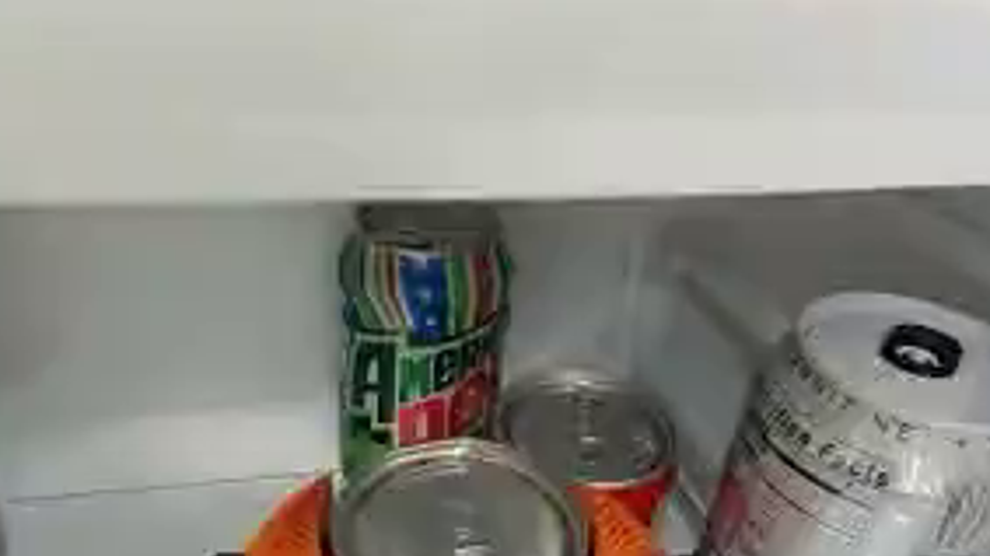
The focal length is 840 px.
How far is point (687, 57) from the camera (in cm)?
4.9
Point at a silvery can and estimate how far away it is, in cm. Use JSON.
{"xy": [865, 512], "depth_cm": 18.1}
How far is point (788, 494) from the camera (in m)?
0.19
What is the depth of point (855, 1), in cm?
4.9
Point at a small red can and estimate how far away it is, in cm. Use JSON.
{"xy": [592, 431], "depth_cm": 24.4}
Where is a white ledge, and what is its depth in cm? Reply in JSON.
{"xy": [428, 43], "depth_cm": 4.5}
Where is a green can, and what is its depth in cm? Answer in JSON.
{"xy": [418, 354], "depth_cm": 30.4}
